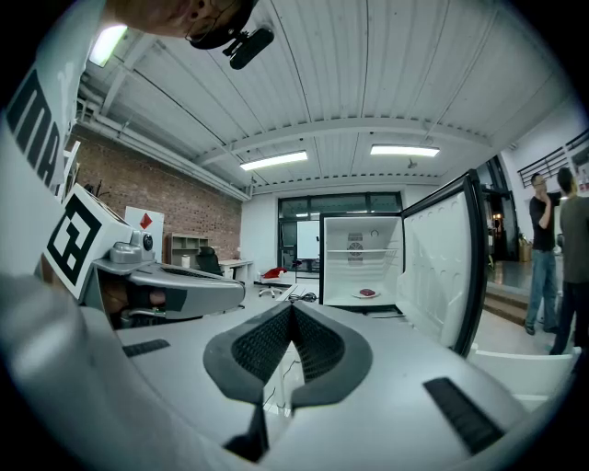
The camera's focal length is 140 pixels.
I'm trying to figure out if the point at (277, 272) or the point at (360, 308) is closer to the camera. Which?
point at (360, 308)

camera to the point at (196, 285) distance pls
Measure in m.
0.09

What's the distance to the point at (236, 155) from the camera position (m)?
2.46

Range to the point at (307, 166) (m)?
3.02

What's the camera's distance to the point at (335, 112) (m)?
1.51

